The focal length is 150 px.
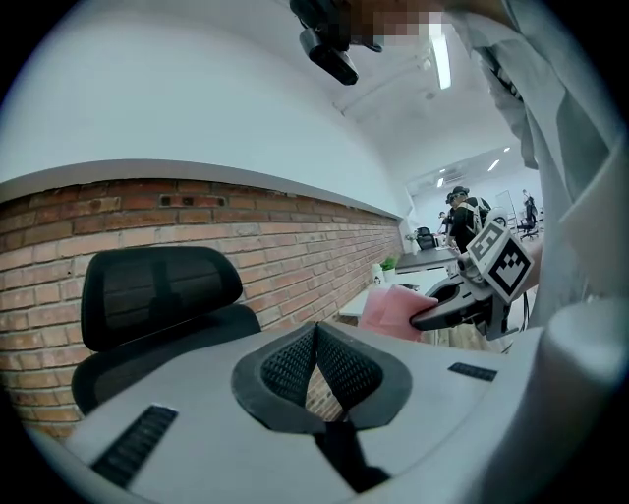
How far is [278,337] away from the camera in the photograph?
0.080m

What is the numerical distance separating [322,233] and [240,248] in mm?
566

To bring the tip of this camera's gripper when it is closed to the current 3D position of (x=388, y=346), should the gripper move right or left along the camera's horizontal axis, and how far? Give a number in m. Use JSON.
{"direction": "right", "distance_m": 0.033}

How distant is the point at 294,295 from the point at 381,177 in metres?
2.296

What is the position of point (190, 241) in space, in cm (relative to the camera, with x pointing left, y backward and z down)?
(43.1, -42.6, -2.8)

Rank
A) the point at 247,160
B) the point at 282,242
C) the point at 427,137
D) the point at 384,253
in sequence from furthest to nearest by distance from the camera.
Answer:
the point at 427,137 → the point at 384,253 → the point at 282,242 → the point at 247,160

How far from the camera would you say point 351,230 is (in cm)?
130.0

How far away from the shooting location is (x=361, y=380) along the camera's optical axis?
6.1 cm

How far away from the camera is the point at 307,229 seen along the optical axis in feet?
2.887

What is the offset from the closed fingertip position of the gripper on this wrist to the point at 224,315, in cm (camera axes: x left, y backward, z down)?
(29.9, -30.6, 16.2)

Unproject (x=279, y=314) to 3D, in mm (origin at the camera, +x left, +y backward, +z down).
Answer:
(149, -608, 285)

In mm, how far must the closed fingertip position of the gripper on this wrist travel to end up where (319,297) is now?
733

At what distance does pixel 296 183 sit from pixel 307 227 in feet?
0.912

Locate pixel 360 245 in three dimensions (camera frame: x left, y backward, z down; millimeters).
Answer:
(-442, -1354, -40)

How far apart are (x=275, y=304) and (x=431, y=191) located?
5.180 metres

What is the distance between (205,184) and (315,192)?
588mm

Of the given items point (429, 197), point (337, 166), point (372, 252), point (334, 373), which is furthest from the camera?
point (429, 197)

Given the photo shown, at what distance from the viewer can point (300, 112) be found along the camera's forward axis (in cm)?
88.4

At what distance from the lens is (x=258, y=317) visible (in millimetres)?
540

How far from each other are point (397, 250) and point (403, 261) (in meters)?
0.571

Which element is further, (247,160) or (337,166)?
(337,166)

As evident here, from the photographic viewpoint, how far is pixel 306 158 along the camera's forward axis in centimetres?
77.6

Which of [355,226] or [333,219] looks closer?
[333,219]

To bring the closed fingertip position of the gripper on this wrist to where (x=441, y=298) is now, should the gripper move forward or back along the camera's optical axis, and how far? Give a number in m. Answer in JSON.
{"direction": "forward", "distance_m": 0.097}

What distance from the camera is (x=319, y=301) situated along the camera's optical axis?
31.54 inches

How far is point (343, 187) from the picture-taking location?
3.376 ft
